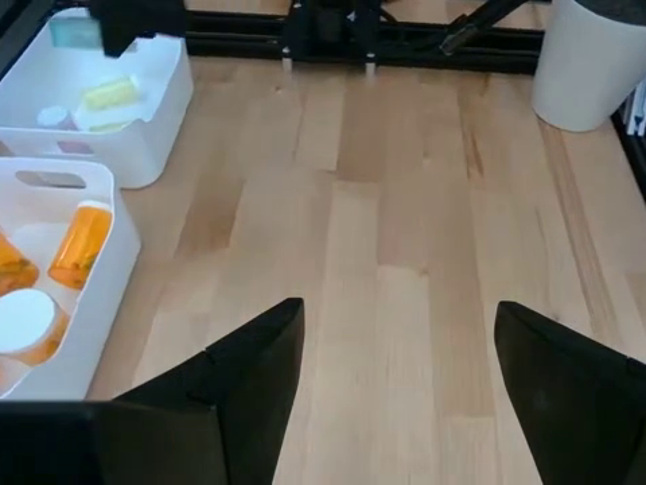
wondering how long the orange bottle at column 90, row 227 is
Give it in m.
0.074 m
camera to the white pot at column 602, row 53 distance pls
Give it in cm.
42.6 cm
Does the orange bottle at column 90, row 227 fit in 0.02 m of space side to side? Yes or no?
no
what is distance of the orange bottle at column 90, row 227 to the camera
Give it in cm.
36.2 cm
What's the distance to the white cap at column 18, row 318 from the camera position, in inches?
11.4 in
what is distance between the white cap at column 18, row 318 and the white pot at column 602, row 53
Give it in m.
0.543 m
